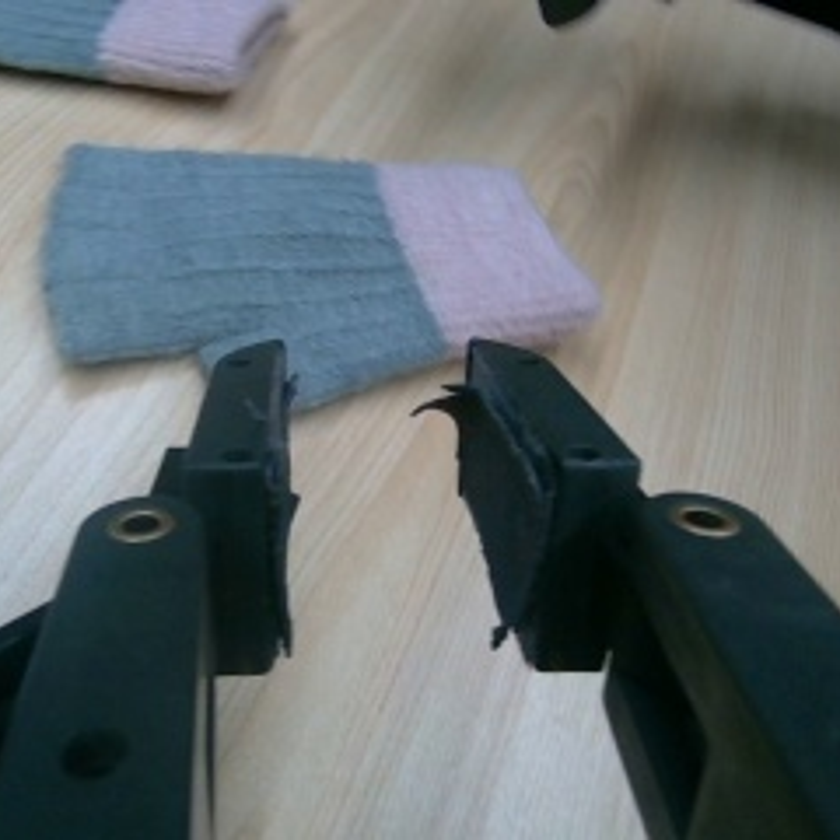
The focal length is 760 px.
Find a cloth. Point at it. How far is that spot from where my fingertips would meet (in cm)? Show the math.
Where the fingertips would meet: pixel (394, 463), depth ≈ 11.2 cm
Cloth: pixel (215, 253), depth ≈ 22.6 cm
Forward = object depth - fingertip depth = 22.6 - 11.2 = 11.4 cm
Right of the fingertips ≈ -4.2 cm
Down from the fingertips ≈ -5.6 cm
Straight-line distance = sqrt(forward^2 + right^2 + down^2) = sqrt(11.4^2 + (-4.2)^2 + (-5.6)^2) = 13.4 cm
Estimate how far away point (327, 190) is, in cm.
24.4
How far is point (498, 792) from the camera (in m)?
0.158
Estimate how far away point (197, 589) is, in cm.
6.5
